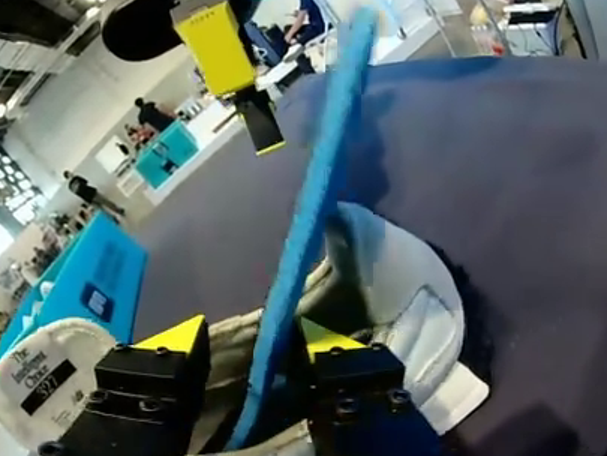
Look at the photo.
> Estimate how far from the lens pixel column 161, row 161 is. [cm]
Roughly 133.9cm
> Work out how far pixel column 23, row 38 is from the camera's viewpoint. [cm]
Roughly 371.9cm
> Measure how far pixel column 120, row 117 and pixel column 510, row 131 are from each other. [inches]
Roughly 286.2in
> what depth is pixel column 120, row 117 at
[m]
Roughly 5.764m
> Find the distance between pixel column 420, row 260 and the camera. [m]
Roughly 0.117m
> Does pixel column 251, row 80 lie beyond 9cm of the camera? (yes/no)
Yes
